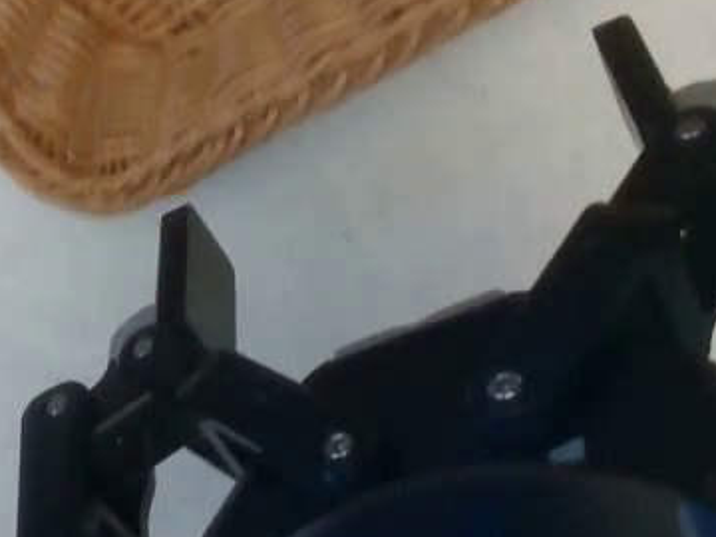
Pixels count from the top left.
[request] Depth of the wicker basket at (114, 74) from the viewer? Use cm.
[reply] 38.8 cm
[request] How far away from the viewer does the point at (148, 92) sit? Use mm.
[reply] 383 mm
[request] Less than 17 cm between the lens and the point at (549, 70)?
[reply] No
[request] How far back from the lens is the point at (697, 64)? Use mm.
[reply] 400 mm
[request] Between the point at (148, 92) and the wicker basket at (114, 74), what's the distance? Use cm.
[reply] 1.4 cm
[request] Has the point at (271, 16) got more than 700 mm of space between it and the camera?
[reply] No
